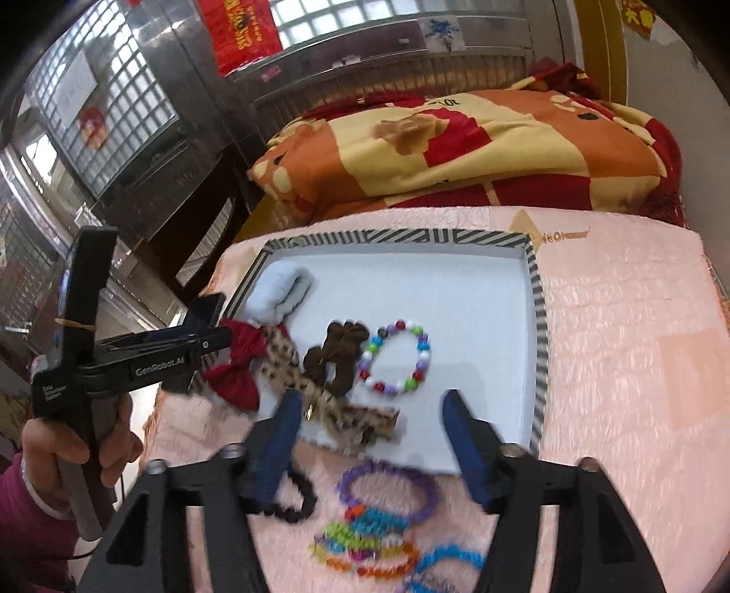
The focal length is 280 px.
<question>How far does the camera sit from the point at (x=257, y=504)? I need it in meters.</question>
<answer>The depth of the point at (x=257, y=504) is 0.061 m.</answer>
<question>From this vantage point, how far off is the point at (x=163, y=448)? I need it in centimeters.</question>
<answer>The point at (x=163, y=448) is at a depth of 26.2 cm.</answer>
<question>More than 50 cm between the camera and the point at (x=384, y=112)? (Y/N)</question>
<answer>N.</answer>
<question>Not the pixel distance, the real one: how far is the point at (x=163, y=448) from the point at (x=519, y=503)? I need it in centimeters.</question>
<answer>As the crow flies, the point at (x=163, y=448) to the point at (x=519, y=503) is 38.1 cm.</answer>
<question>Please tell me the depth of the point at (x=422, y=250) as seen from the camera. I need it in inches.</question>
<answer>The camera is separated from the point at (x=422, y=250) by 12.0 in.</answer>
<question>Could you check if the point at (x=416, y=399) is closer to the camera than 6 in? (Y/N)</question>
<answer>N.</answer>
